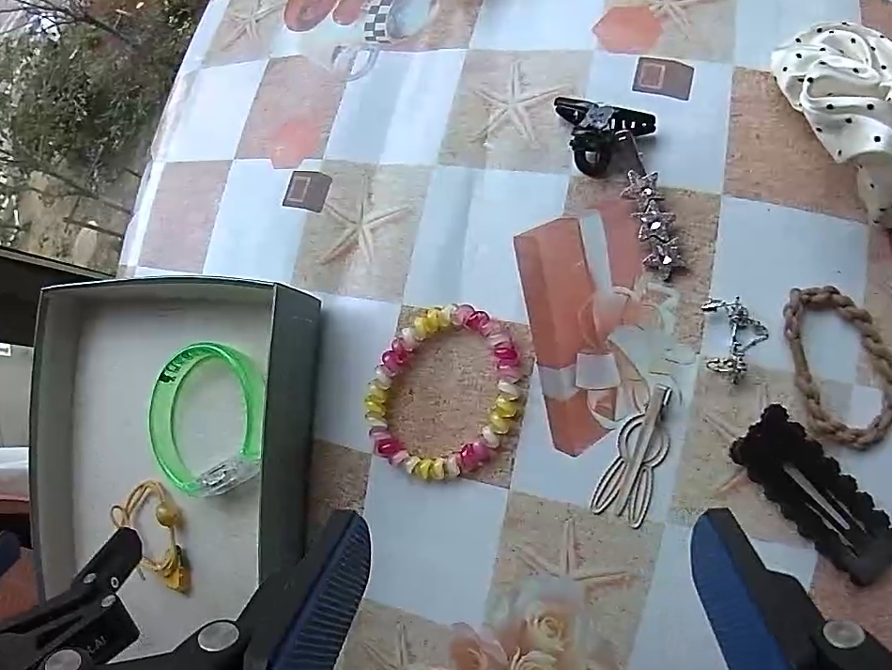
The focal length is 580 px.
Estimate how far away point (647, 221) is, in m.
0.219
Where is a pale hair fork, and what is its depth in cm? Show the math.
Position in the image: (634, 461)
Opposite edges: (616, 514), (660, 385)
Apparent size = √((660 − 616)² + (514 − 385)²) = 136 px
Real size ≈ 5.3 cm
Distance from the camera = focal length × real size / apparent size = 580 × 5.3 / 136 = 22.6 cm
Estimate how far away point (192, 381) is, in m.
0.269
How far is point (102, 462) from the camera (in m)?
0.284
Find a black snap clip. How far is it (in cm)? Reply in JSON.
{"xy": [817, 490], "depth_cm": 19.9}
